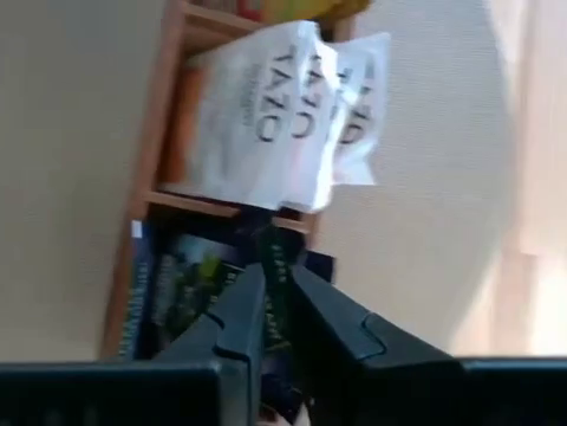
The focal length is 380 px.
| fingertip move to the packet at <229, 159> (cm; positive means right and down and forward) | [-1.5, -2.4, 4.6] |
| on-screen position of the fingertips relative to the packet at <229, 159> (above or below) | below |
